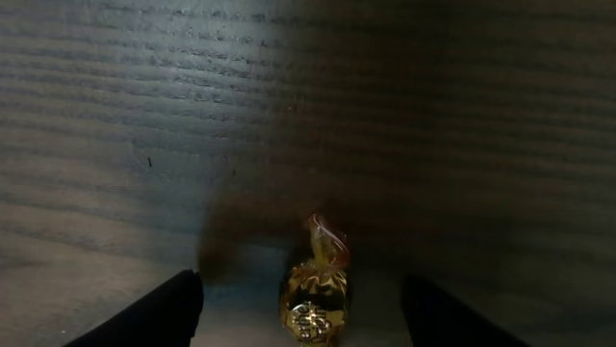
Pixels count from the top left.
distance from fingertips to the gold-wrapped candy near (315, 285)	12 mm.
